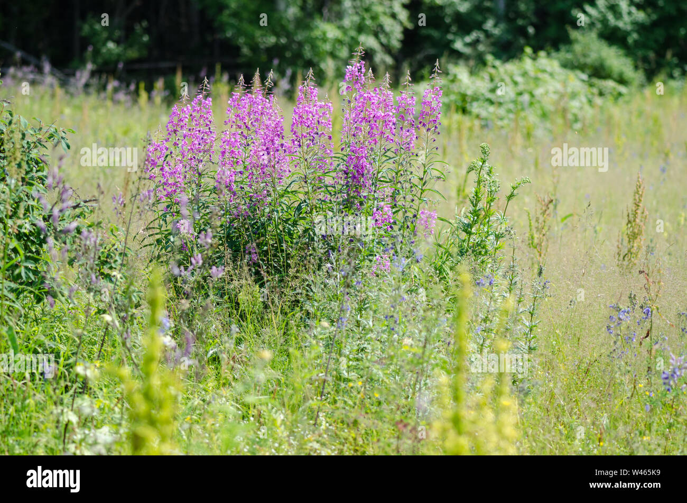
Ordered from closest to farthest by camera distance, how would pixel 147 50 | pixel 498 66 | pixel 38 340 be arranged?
1. pixel 38 340
2. pixel 498 66
3. pixel 147 50

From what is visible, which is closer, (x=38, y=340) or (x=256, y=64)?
(x=38, y=340)

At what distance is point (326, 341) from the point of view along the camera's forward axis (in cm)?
672

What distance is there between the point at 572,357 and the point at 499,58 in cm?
2844

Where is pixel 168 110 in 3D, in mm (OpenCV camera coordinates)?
(-3305, -2662, 23203)

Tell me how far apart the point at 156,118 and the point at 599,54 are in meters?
12.6

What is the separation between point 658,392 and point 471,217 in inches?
95.0

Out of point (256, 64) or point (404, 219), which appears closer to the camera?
point (404, 219)

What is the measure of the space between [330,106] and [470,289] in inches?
63.0

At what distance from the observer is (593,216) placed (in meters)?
12.0

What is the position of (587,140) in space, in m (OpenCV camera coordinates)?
(3.80, -1.72, 19.11)

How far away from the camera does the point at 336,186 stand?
7.60 meters

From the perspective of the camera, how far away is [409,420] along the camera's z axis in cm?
549

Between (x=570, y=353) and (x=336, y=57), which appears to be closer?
(x=570, y=353)

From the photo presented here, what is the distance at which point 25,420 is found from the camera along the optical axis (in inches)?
209

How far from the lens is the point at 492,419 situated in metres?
5.27

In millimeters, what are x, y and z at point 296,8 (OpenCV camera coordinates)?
(-1130, -5796, 29391)

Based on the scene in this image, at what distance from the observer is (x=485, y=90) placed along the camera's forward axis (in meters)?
21.2

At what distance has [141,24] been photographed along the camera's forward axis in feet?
127

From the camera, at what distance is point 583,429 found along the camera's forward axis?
230 inches

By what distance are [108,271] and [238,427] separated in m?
1.79

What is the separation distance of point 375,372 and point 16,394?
5.46ft

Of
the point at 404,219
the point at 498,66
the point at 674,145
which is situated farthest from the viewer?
the point at 498,66
